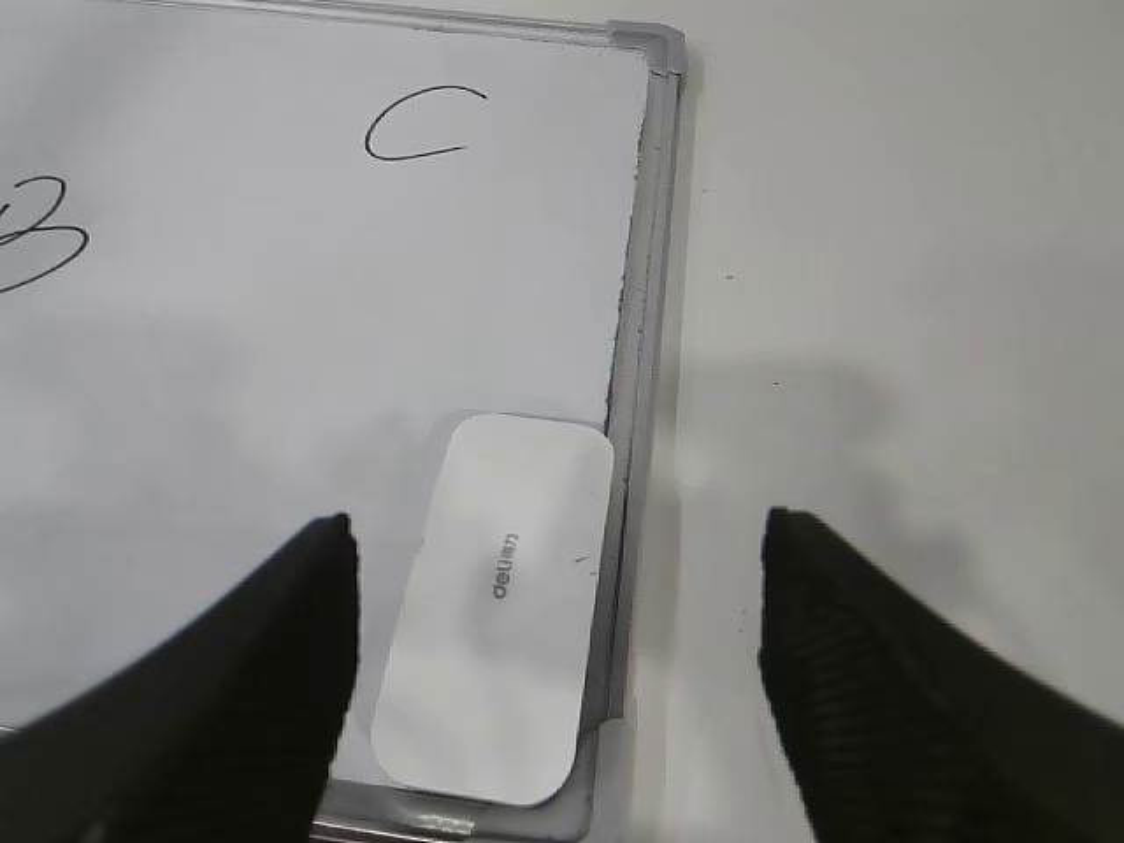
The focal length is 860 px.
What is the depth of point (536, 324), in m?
0.396
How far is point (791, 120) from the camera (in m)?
0.495
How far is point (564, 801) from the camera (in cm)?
27.3
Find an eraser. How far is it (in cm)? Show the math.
Location: (497, 606)
Edge pixels: (464, 796), (526, 418)
Apparent size = sqrt((526 - 464)**2 + (796 - 418)**2) = 383 px
Actual size ~ 13.3 cm
Depth = focal length * actual size / apparent size = 860 * 13.3 / 383 = 29.9 cm
